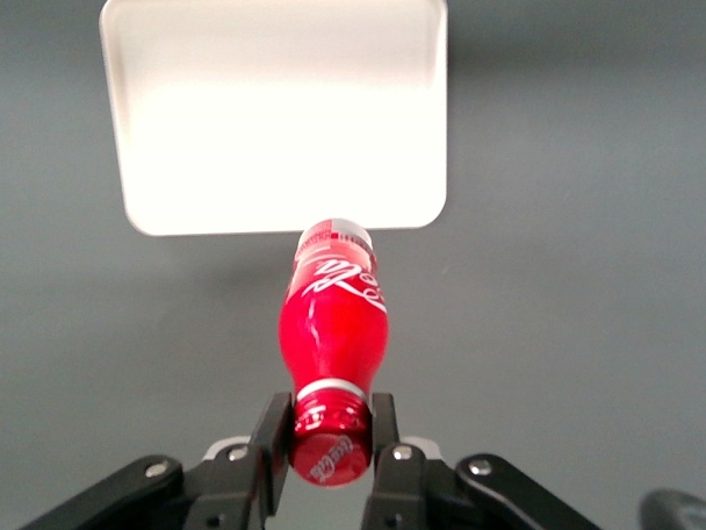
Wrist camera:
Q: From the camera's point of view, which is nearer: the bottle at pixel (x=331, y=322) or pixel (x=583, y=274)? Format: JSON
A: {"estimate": "bottle at pixel (x=331, y=322)"}
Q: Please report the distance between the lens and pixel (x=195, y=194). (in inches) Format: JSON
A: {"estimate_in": 21.2}
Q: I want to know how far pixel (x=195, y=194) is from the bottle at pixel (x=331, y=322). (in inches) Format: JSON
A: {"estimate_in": 16.3}
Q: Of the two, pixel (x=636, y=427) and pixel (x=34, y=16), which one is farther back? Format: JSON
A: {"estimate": "pixel (x=636, y=427)"}
